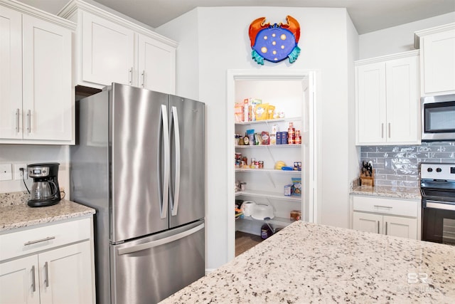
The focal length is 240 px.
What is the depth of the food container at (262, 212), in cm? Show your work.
Edge pixels: (250, 215), (274, 215)
Actual size: about 33.7 cm
Apparent size = 274 - 250 = 24 px
Depth = focal length * actual size / apparent size = 240 * 33.7 / 24 = 337.0 cm
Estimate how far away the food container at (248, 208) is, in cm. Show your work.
Edge pixels: (248, 200), (248, 216)
Actual size: about 23.0 cm
Apparent size = 216 - 200 = 16 px
Depth = focal length * actual size / apparent size = 240 * 23.0 / 16 = 345.0 cm
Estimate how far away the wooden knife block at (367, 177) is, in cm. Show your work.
Edge pixels: (367, 170), (367, 186)
Actual size: about 18.4 cm
Apparent size = 186 - 170 = 16 px
Depth = focal length * actual size / apparent size = 240 * 18.4 / 16 = 276.0 cm
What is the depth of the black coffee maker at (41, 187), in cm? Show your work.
Edge pixels: (43, 162), (43, 206)
Actual size: about 32.0 cm
Apparent size = 206 - 162 = 44 px
Depth = focal length * actual size / apparent size = 240 * 32.0 / 44 = 174.5 cm
